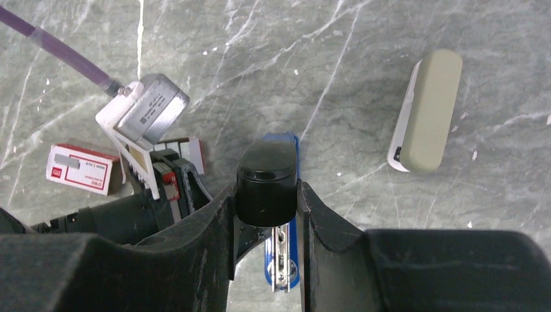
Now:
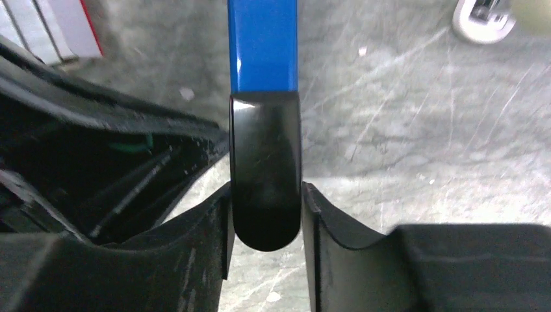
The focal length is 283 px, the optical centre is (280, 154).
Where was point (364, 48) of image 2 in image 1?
[340, 172]
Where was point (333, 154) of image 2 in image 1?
hidden
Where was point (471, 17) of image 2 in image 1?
[394, 159]
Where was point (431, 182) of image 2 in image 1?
hidden
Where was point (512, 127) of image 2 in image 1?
[439, 221]
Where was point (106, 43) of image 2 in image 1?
[206, 166]
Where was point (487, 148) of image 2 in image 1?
hidden
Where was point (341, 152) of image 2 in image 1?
hidden
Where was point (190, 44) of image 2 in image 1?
hidden
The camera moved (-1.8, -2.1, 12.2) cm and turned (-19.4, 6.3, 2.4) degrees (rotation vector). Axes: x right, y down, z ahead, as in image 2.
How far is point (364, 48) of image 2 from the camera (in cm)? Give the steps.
Same point in image 1: (340, 172)
Lens distortion: small
With the camera's turn undone = (340, 172) rotated by (19.4, -6.3, -2.4) degrees = (308, 73)
Parallax in x = 308 − 364 = -56 px
Pixels from centre = 308 − 280 = 28 px
Depth = (focal length × move right − pixels from centre × move ahead) / parallax = (283 × (-1.8) − 28 × 12.2) / (-56) = (-509.4 − 341.6) / (-56) = -851 / (-56) = 15.2 cm
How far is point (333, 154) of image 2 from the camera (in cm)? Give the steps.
Same point in image 1: hidden, so can't triangulate
Depth ≈ 17.2 cm
